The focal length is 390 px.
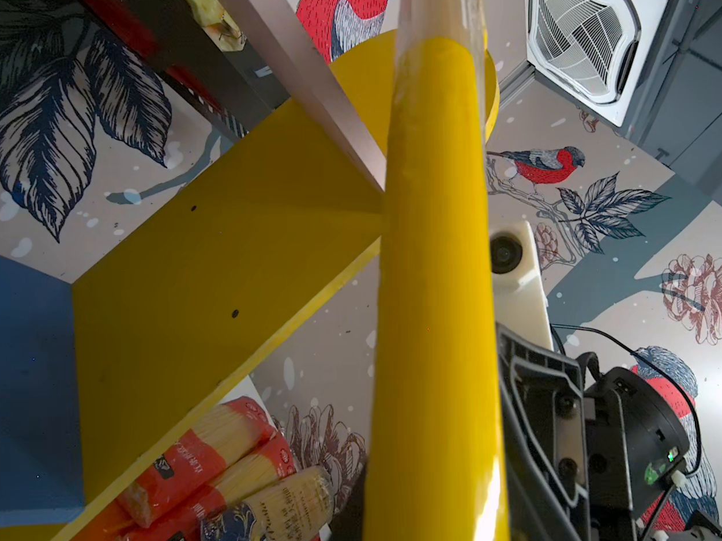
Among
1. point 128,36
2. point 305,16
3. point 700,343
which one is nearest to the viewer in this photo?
point 128,36

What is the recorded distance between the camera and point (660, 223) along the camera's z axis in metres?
0.688

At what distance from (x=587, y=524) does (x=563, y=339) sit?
679mm

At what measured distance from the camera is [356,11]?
598 mm

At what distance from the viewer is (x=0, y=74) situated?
1.512 feet

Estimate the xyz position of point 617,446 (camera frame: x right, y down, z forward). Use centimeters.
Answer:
(10.0, 6.4, 14.0)

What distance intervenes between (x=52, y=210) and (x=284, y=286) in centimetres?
46.6

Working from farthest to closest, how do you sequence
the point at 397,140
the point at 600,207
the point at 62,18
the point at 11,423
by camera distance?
the point at 600,207
the point at 62,18
the point at 11,423
the point at 397,140

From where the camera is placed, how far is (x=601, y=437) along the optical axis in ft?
0.473

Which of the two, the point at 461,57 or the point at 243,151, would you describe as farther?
the point at 243,151

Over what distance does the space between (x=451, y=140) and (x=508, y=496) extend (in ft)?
0.224

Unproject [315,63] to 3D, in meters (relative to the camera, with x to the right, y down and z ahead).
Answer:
(-0.019, -0.087, 0.174)

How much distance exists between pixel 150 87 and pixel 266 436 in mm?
478

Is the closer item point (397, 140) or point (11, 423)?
point (397, 140)

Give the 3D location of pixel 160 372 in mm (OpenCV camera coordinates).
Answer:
(-133, 63, 304)

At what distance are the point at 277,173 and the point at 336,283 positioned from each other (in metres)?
0.123

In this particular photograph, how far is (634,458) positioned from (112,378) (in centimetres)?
34.7

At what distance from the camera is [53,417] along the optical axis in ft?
1.012

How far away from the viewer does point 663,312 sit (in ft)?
2.149

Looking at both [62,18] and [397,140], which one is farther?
[62,18]

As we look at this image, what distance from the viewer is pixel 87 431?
0.313 metres

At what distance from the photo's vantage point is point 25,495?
0.264m

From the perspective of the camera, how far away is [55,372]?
33.2cm
